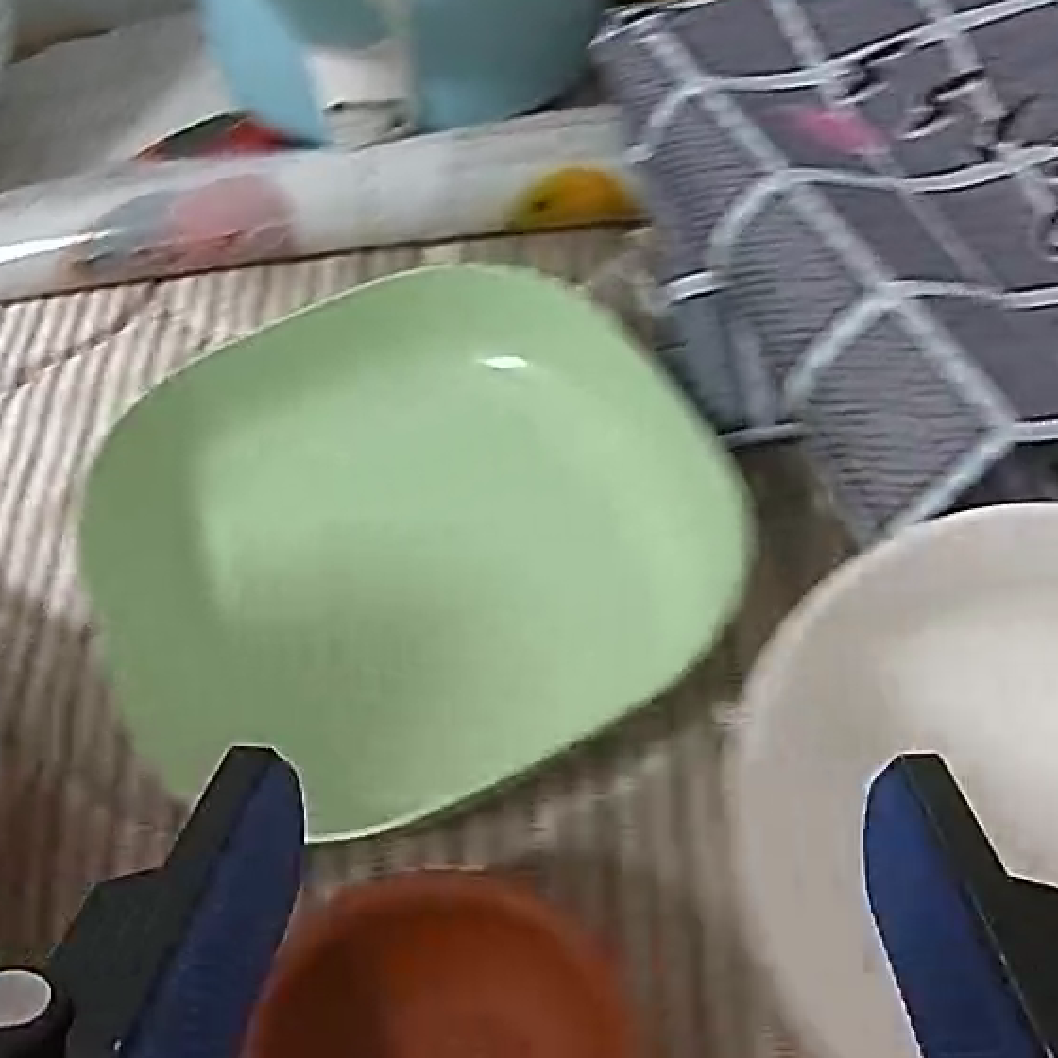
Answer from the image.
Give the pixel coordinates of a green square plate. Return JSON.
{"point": [412, 531]}
